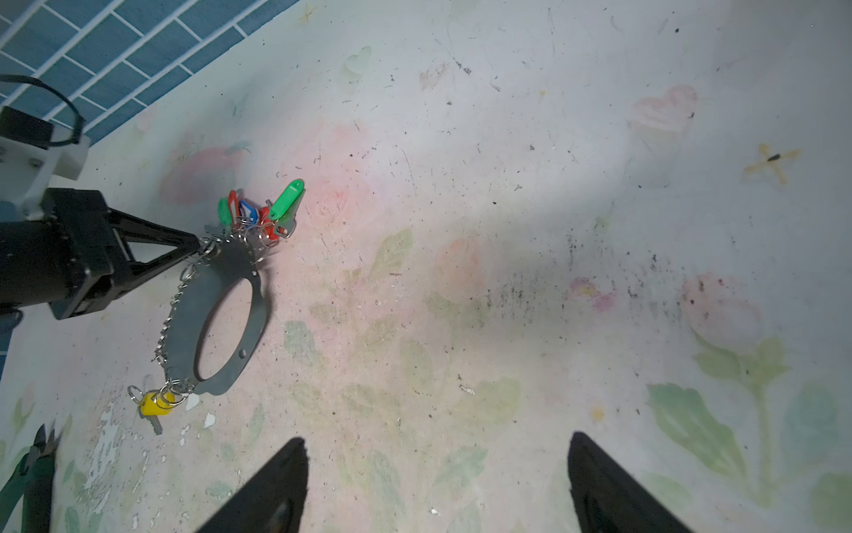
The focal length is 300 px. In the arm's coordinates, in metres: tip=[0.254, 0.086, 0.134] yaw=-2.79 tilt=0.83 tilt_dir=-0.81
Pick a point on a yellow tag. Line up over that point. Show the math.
Yellow tag: at (152, 407)
Where the gripper would land: (503, 406)
Gap right in the image ~ -0.381 m
Gap up in the image ~ -0.015 m
Image right, in the arm's axes = (cos(yaw), sin(yaw)) = (cos(-2.79), sin(-2.79)) = (-0.939, -0.344)
Image up, in the arm's axes = (-sin(yaw), cos(yaw)) = (0.344, -0.939)
Move = gap right * image right + gap up * image up = -0.381 * (-0.939, -0.344) + (-0.015) * (0.344, -0.939) = (0.353, 0.145) m
Target = tip + move = (0.254, 0.086) + (0.353, 0.145) = (0.607, 0.231) m
Distance to move = sqrt(0.353**2 + 0.145**2) = 0.382 m
Already lined up (within 0.02 m)? 0.382 >= 0.02, so no
